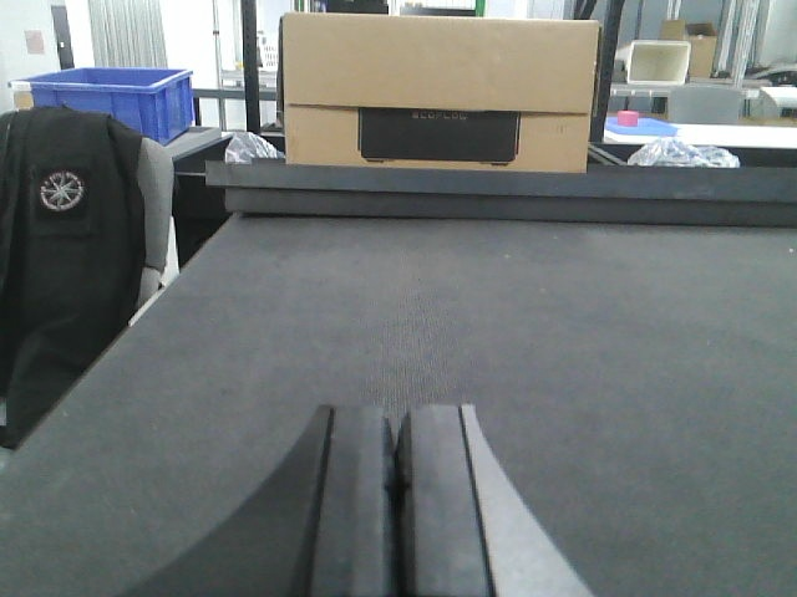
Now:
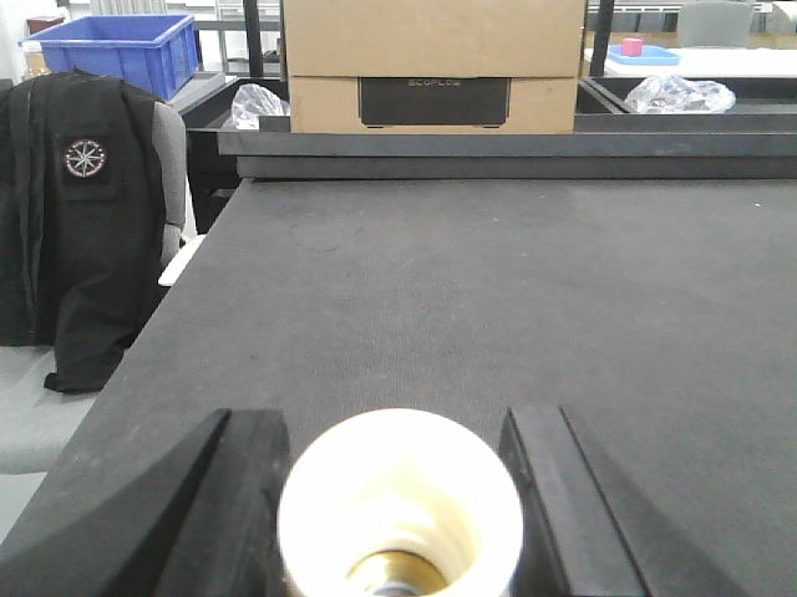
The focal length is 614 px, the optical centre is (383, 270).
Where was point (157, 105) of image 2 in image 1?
[145, 140]
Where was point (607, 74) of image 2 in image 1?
[606, 141]
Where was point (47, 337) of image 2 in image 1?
[1, 386]
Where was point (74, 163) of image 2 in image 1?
[48, 195]
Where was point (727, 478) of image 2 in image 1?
out of view
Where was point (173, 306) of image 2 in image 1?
[136, 336]
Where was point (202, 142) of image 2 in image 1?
[191, 185]
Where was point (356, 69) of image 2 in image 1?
[357, 98]
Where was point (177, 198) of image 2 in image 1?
[159, 239]
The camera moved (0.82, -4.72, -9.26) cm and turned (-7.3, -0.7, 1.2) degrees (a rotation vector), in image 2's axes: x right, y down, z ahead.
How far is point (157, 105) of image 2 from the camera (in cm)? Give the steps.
Same point in image 1: (145, 140)
Lens distortion: small
With the camera's turn undone = (145, 140) rotated by (7.3, 0.7, -1.2) degrees = (142, 62)
Disparity in y = 62 − 105 = -43 px
Pixels from centre = 62 − 270 = -208 px
Depth = (focal length × move down − pixels from centre × move ahead) ÷ disparity = (614 × (-4.72) − (-208) × (-9.26)) ÷ (-43) = (-2898.08 − 1926.08) ÷ (-43) = -4824.16 ÷ (-43) = 112.2 cm
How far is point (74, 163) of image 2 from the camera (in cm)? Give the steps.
Same point in image 1: (48, 195)
Lens distortion: small
With the camera's turn undone = (48, 195) rotated by (7.3, 0.7, -1.2) degrees = (48, 122)
Disparity in y = 122 − 163 = -41 px
Pixels from centre = 122 − 270 = -148 px
Depth = (focal length × move down − pixels from centre × move ahead) ÷ disparity = (614 × (-4.72) − (-148) × (-9.26)) ÷ (-41) = (-2898.08 − 1370.48) ÷ (-41) = -4268.56 ÷ (-41) = 104.1 cm
